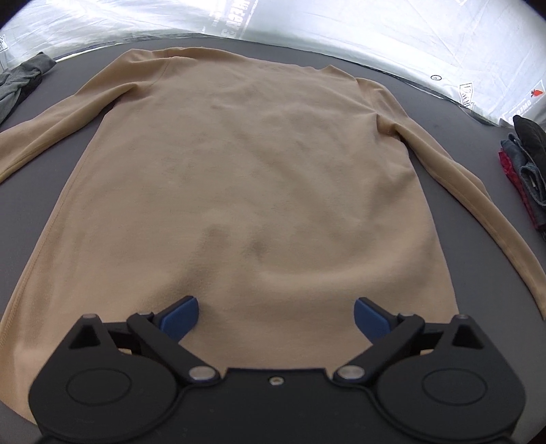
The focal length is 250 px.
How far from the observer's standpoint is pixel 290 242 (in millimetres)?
190

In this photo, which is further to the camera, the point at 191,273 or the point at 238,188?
the point at 238,188

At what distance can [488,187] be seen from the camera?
1.072ft

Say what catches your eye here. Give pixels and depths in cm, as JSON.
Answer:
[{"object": "tan long-sleeve shirt", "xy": [245, 191], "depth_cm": 20.6}, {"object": "shiny silver sheet", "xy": [341, 31], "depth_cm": 37.3}]

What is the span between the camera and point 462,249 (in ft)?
0.773

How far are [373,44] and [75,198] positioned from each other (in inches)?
22.41

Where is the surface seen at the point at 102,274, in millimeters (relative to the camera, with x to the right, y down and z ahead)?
(-125, 26, 148)

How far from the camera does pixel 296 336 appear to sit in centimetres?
15.9

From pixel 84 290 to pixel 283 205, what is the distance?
0.168m

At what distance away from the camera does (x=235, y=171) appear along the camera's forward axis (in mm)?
214

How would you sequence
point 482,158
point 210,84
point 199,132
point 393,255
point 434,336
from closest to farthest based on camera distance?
point 434,336, point 393,255, point 199,132, point 210,84, point 482,158

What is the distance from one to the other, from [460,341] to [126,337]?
0.122 m

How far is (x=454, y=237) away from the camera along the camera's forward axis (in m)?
0.241

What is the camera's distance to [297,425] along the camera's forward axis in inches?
1.59

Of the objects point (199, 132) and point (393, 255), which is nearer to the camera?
point (393, 255)

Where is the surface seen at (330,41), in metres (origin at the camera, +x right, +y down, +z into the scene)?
(0.108, -0.408, 0.409)

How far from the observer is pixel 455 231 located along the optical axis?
0.247m

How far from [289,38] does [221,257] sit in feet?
1.595
